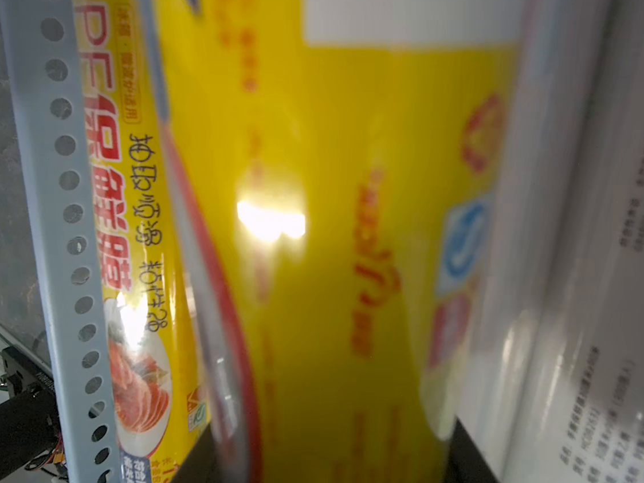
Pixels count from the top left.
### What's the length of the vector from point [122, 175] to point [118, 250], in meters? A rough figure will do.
~0.03 m

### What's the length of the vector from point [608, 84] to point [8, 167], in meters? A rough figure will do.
~0.47 m

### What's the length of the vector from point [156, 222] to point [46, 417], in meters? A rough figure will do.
~0.39 m

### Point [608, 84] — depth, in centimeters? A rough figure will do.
I'd say 8 cm.

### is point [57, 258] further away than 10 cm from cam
Yes.

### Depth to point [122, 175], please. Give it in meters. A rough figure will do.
It's roughly 0.13 m from the lens.

